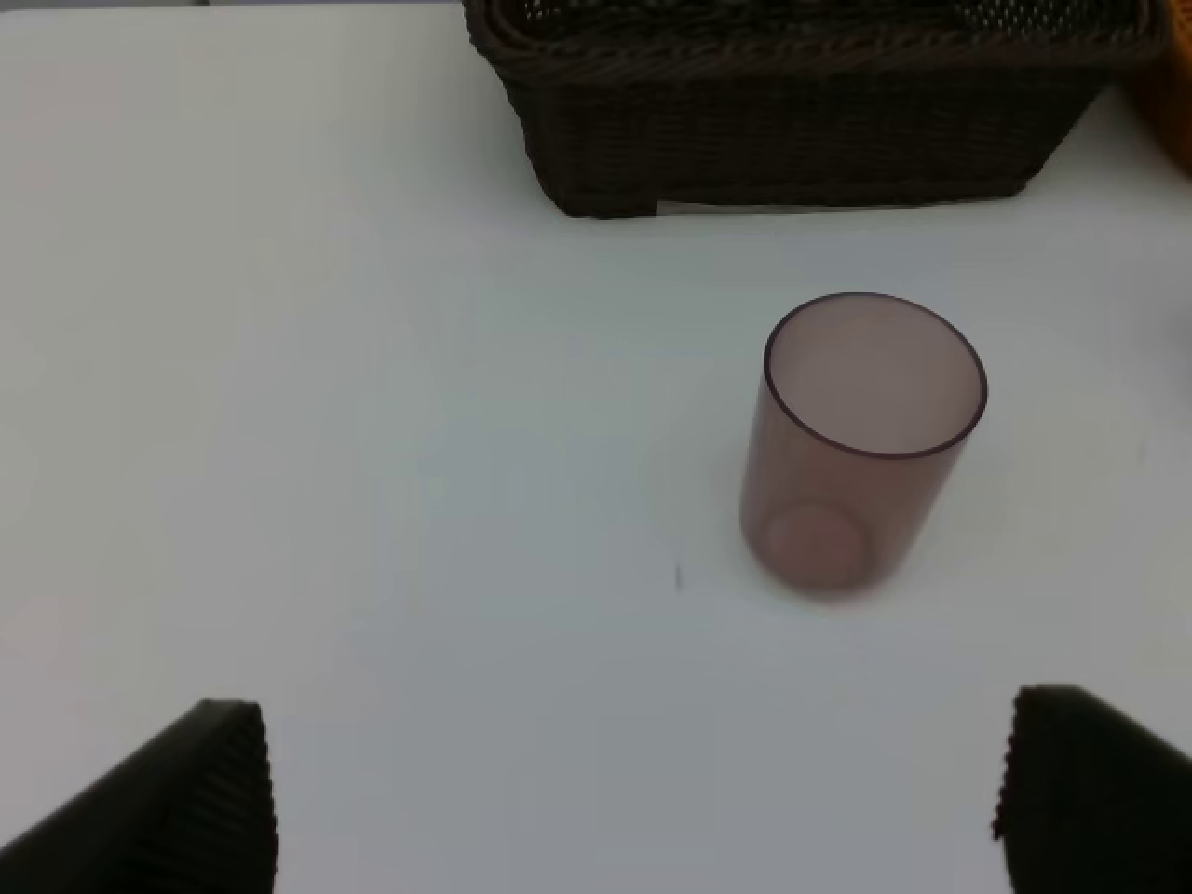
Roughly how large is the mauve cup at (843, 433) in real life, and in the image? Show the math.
Actual size ≈ 10.5 cm
Edge pixels: (770, 569), (914, 304)
Size in the image = √((914 − 770)² + (569 − 304)²) = 302 px
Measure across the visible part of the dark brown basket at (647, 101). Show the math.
Actual size ≈ 24.6 cm
Edge pixels: (514, 108), (1083, 108)
Size in the image = 1083 − 514 = 569 px
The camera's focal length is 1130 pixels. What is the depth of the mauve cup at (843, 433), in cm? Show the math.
Distance = focal length × actual size ÷ size in the image = 1130 × 10.5 ÷ 302 = 39.3 cm
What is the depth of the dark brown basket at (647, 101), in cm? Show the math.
Distance = focal length × actual size ÷ size in the image = 1130 × 24.6 ÷ 569 = 48.9 cm
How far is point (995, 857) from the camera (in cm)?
35.5
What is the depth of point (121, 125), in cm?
55.3
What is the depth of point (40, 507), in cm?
41.9
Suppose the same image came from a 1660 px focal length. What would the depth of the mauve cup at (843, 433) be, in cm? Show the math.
Distance = focal length × actual size ÷ size in the image = 1660 × 10.5 ÷ 302 = 57.7 cm
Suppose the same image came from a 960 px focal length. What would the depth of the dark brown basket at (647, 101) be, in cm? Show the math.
Distance = focal length × actual size ÷ size in the image = 960 × 24.6 ÷ 569 = 41.5 cm
